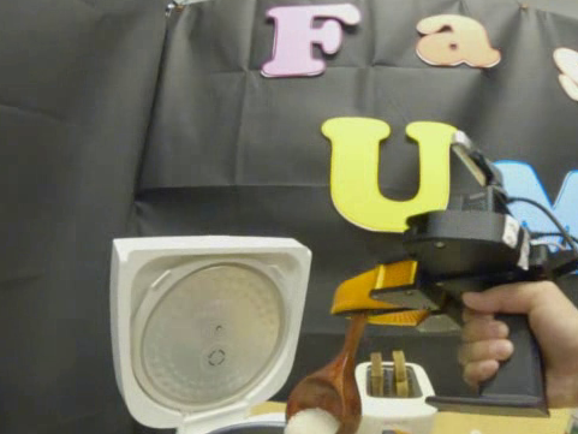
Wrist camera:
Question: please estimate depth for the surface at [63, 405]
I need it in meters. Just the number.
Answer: 0.675

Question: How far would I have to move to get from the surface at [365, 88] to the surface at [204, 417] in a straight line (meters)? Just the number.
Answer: 0.977

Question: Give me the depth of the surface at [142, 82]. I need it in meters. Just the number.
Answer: 1.034

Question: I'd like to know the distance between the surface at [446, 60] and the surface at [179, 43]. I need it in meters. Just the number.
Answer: 0.832

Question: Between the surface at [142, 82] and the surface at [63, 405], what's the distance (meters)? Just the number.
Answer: 1.018

